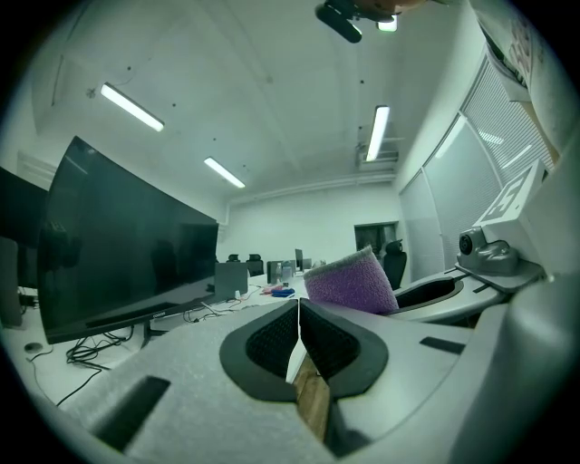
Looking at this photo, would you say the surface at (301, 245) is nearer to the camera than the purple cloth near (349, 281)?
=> No
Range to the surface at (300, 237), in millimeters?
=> 3489 millimeters
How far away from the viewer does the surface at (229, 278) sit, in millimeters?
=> 819 millimeters
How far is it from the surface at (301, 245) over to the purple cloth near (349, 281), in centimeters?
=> 337.0 centimeters
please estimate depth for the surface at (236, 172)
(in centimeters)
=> 346.6 centimeters
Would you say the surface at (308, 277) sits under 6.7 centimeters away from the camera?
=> No
